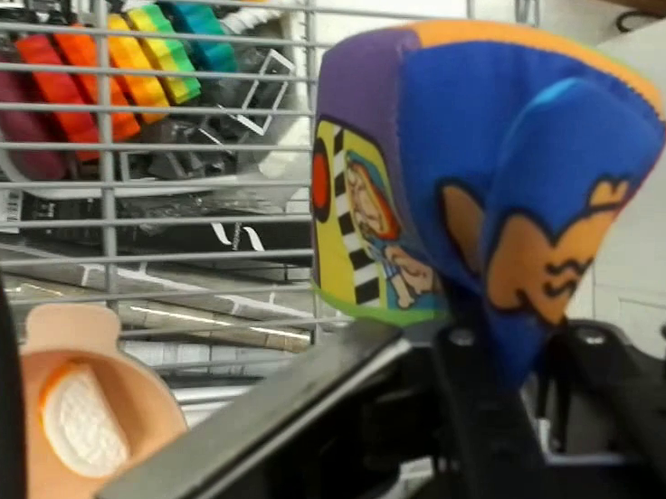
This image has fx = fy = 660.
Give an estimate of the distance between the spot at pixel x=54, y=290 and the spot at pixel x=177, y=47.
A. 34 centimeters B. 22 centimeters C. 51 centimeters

A

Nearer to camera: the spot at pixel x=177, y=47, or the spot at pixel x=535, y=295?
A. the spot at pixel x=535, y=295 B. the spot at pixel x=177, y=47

A

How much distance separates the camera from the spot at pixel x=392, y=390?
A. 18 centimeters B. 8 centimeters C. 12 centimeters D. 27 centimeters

C

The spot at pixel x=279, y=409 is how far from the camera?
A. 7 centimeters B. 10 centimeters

B

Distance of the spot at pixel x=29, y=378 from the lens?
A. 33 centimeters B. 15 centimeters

A

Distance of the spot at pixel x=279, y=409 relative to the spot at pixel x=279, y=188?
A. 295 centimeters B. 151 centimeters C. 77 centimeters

C

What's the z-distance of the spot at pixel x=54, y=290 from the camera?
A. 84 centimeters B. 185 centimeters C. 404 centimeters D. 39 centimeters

A

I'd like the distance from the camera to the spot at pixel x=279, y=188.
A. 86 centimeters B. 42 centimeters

A

